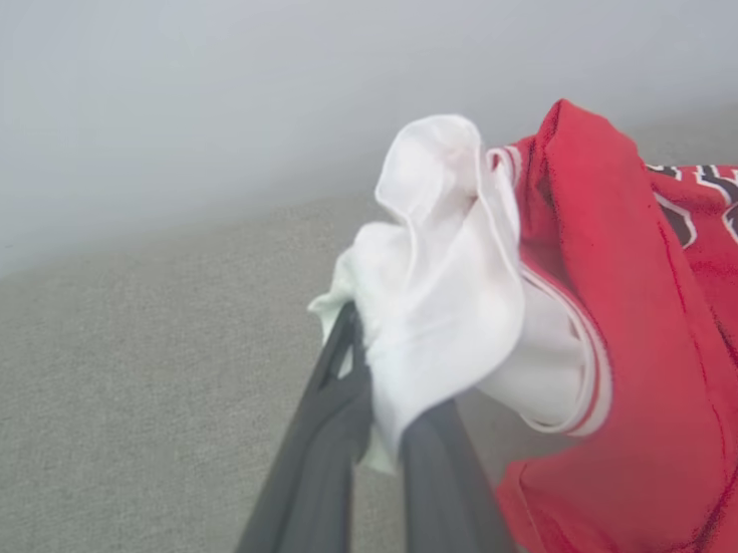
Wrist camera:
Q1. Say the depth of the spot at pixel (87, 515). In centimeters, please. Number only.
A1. 25.8

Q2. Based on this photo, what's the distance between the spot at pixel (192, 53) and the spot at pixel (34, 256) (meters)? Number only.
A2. 0.329

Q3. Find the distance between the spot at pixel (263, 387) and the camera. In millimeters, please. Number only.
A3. 295

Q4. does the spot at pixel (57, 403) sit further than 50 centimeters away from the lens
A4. No.

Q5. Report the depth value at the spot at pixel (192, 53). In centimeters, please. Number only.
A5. 48.6

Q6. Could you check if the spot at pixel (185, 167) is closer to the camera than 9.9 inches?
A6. No.

